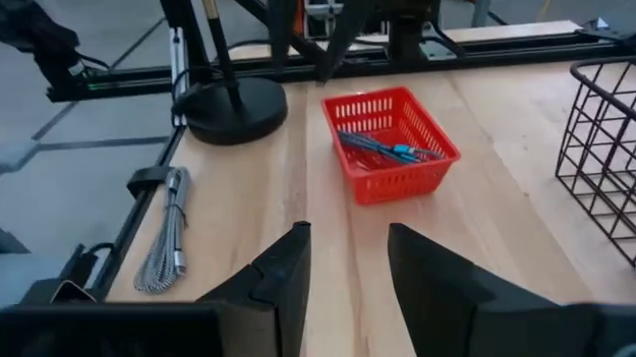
The Euclidean distance from the red basket near (x=390, y=147) to the point at (x=3, y=111) measures 3277 mm.
Seen from the camera, the point at (x=39, y=120) lies at a depth of 2334 mm.
Measured from the camera, the point at (x=151, y=226) is 358 mm away.
In camera coordinates, the red basket near (x=390, y=147) has a depth of 384 mm.
The point at (x=3, y=111) lies at roughly 2478 mm from the camera.
The distance between the camera and the point at (x=73, y=171) comes out to 1866 mm.
The distance of the point at (x=44, y=286) from the point at (x=151, y=226) is about 116 mm.
The direct distance between the point at (x=73, y=171) and the point at (x=39, y=120) works out to 849 mm.
